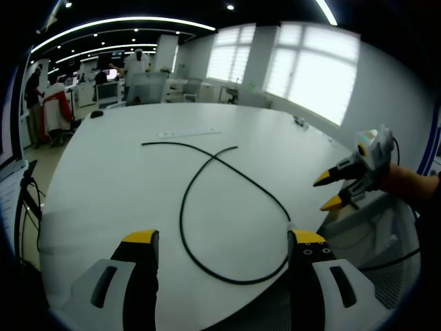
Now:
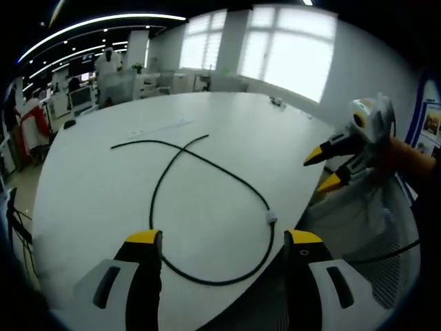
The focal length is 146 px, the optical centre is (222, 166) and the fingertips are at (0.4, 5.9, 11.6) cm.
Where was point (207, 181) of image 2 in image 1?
[235, 188]
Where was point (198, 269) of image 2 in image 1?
[219, 266]
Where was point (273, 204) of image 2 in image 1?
[294, 216]
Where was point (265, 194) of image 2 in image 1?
[287, 207]
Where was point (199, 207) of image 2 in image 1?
[227, 211]
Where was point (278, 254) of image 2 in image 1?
[289, 259]
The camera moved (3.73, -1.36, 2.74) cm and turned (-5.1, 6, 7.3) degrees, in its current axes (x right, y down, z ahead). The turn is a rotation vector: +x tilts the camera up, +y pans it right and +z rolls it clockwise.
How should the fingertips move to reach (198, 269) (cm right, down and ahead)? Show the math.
Same point in image 1: (219, 266)
Lens distortion: too large to triangulate
Depth by eye ≈ 19.6 cm
Right of the camera ≈ -4.0 cm
Down from the camera ≈ 17.2 cm
From the fingertips = (right, down, depth) - fingertips = (-4.0, 17.2, 19.6) - (0.4, 5.9, 11.6) = (-4.4, 11.3, 8.0) cm
Between the fingers? no
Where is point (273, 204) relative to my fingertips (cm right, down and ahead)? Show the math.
Same point in image 1: (294, 216)
Lens distortion: too large to triangulate
Depth by eye ≈ 33.5 cm
Right of the camera ≈ 12.7 cm
Down from the camera ≈ 9.3 cm
From the fingertips = (right, down, depth) - fingertips = (12.7, 9.3, 33.5) - (0.4, 5.9, 11.6) = (12.3, 3.4, 21.9) cm
Between the fingers? no
